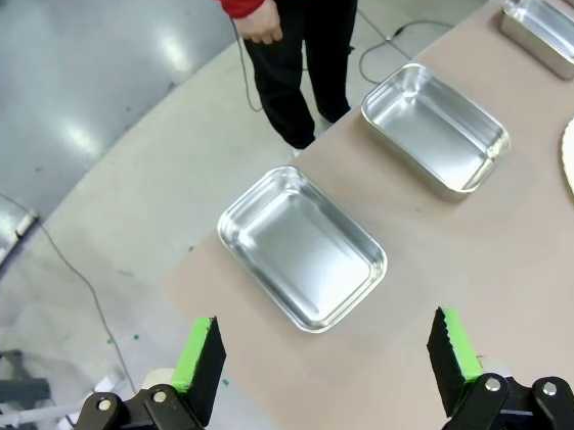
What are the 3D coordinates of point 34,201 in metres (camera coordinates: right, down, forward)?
(-1.383, -0.081, 1.703)

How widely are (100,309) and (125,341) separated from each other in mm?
190

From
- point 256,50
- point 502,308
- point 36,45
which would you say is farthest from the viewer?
point 36,45

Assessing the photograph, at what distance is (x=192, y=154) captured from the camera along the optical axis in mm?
1614

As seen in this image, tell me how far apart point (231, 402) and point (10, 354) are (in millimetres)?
1218

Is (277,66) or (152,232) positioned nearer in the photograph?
(277,66)

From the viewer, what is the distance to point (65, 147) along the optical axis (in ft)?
5.635

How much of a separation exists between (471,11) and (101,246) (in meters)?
2.220

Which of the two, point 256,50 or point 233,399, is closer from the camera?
point 256,50

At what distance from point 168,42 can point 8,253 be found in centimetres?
144.3

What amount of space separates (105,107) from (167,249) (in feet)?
2.891

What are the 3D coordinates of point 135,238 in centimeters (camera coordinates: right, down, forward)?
(-66.2, 9.9, 153.0)

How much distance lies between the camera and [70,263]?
1551 mm

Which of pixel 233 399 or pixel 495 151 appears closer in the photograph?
pixel 495 151

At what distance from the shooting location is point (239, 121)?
163.0 cm

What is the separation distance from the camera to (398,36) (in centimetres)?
163.5

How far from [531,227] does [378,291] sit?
0.236 m

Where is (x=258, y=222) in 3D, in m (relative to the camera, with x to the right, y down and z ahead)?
(-0.038, 0.009, 0.487)

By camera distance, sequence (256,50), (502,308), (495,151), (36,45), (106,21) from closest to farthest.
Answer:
(502,308) < (495,151) < (256,50) < (36,45) < (106,21)

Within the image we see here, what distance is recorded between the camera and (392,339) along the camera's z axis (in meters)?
0.419

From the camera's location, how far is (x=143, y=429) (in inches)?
3.41

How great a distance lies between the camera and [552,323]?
0.387m

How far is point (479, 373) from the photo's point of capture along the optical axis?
9.1 centimetres
